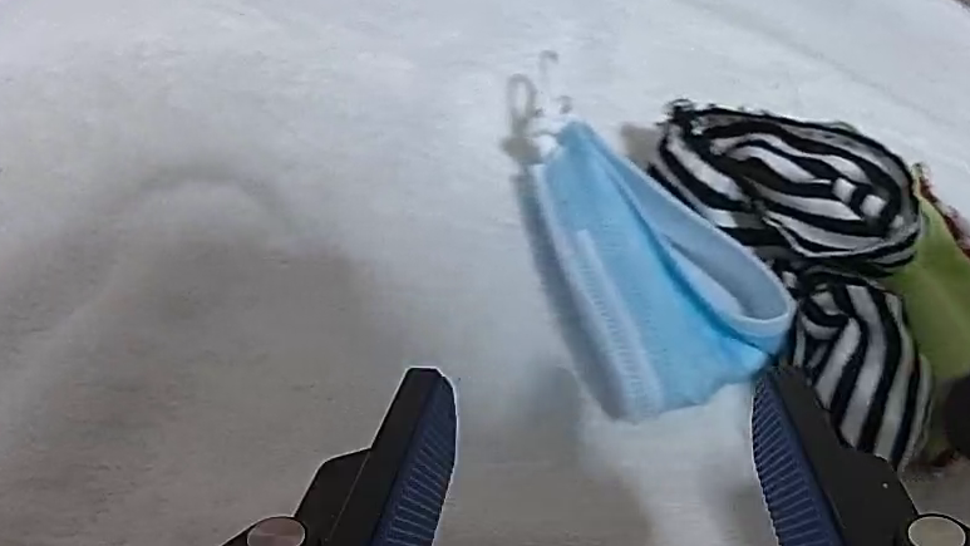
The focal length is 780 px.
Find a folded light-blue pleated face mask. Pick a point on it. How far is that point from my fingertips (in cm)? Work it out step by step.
Where the fingertips would meet: at (598, 388), depth ≈ 13.1 cm
Folded light-blue pleated face mask: at (653, 276), depth ≈ 19.7 cm
Forward = object depth - fingertip depth = 19.7 - 13.1 = 6.6 cm
Right of the fingertips ≈ 1.4 cm
Down from the fingertips ≈ -1.2 cm
Distance = √(forward² + right² + down²) = √(6.6² + 1.4² + (-1.2)²) = 6.9 cm
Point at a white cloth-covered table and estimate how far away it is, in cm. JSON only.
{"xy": [101, 214], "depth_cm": 17.3}
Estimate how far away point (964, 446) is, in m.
0.140
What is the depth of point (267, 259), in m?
0.186
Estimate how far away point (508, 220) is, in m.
0.227
